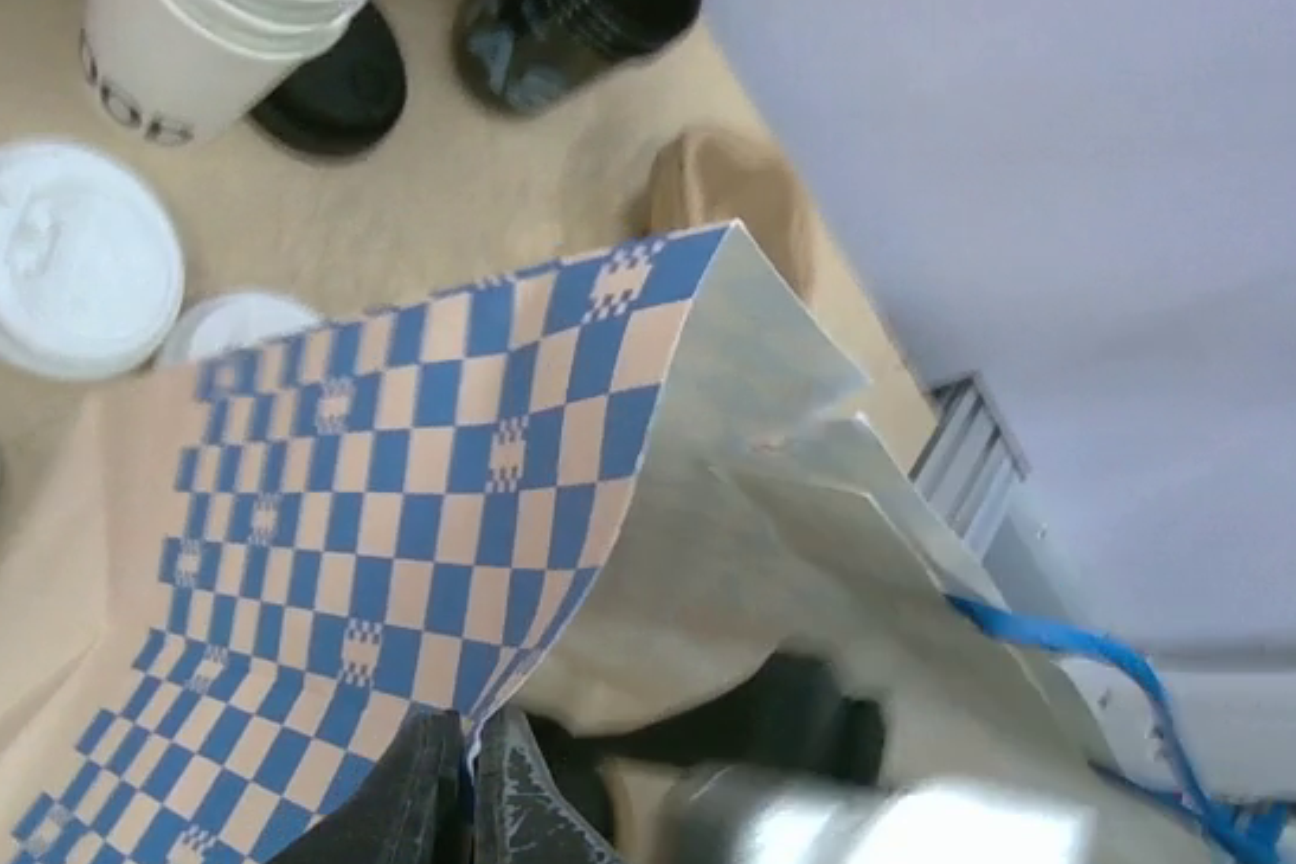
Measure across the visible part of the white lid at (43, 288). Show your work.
Real span ≈ 8.7 cm
Edge pixels: (8, 360), (110, 157)
Span in the image = √((110 − 8)² + (360 − 157)²) = 227 px
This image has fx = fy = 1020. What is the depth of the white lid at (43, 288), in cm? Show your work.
Distance = focal length × real span ÷ span in the image = 1020 × 8.7 ÷ 227 = 39.1 cm
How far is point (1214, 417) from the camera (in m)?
0.686
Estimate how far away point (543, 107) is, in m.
0.525
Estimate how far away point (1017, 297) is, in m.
0.712
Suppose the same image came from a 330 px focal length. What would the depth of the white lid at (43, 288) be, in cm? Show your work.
Distance = focal length × real span ÷ span in the image = 330 × 8.7 ÷ 227 = 12.6 cm
